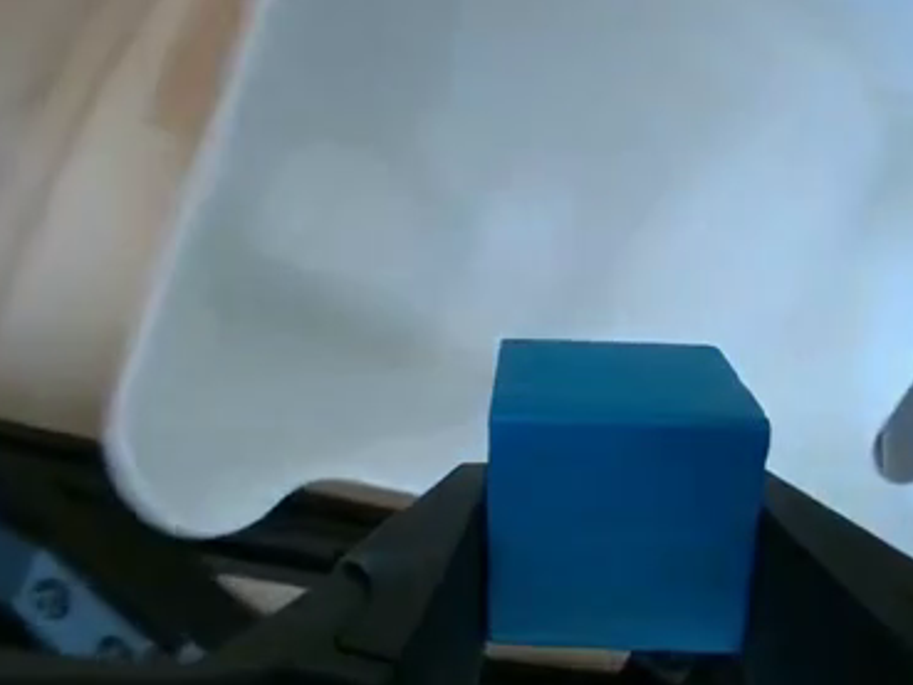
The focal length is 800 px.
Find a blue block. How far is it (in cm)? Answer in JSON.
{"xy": [624, 495], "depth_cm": 8.9}
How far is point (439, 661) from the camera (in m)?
0.067
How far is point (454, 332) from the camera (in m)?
0.221
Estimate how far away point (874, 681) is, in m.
0.066
